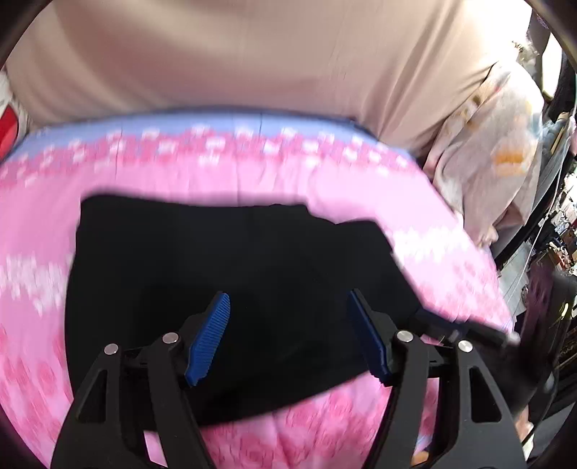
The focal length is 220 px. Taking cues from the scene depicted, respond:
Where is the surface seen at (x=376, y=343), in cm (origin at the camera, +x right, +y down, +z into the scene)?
(3.5, 4.2, 7.5)

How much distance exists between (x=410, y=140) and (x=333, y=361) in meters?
0.635

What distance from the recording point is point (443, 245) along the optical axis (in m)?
0.366

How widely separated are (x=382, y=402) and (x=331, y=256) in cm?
18.2

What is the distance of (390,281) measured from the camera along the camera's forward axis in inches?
10.24

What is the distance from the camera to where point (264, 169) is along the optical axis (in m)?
0.351

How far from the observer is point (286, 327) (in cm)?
20.0

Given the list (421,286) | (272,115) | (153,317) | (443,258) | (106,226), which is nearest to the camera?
(153,317)

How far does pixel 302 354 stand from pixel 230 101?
1.512 feet

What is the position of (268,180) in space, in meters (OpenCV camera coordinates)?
(-0.030, -0.086, 0.334)

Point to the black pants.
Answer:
(231, 289)

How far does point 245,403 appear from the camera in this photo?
0.483ft

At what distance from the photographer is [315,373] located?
179 millimetres

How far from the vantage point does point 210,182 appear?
0.302 m

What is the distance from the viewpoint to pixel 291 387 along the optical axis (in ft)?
0.546

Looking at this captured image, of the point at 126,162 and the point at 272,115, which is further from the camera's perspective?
the point at 272,115

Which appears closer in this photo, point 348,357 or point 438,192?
point 348,357

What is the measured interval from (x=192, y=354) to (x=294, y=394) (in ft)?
0.472
